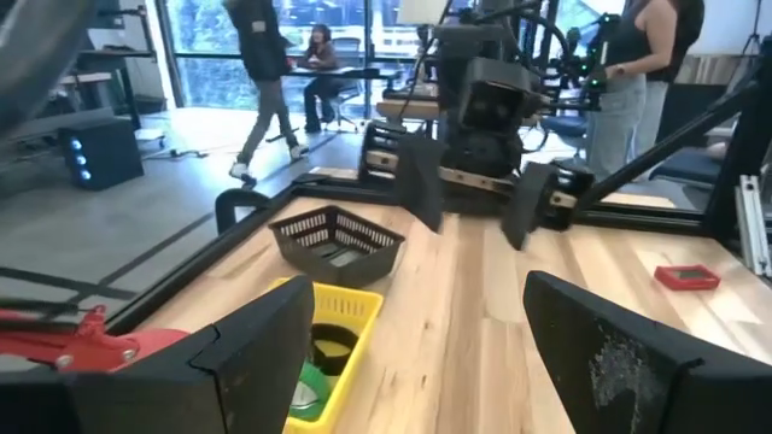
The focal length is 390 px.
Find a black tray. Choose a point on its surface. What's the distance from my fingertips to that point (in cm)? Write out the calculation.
Where the fingertips would meet: pixel (424, 289), depth ≈ 11.0 cm
Black tray: pixel (335, 246), depth ≈ 56.3 cm
Ahead = object depth - fingertip depth = 56.3 - 11.0 = 45.3 cm
Right of the fingertips ≈ -8.6 cm
Down from the fingertips ≈ 1.8 cm
Total distance = √(ahead² + right² + down²) = √(45.3² + (-8.6)² + 1.8²) = 46.1 cm
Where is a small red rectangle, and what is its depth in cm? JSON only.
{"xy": [690, 277], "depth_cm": 49.0}
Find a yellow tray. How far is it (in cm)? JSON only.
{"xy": [346, 309], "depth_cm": 38.8}
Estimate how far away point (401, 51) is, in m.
4.076
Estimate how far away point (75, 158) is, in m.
3.033
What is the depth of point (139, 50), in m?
3.983
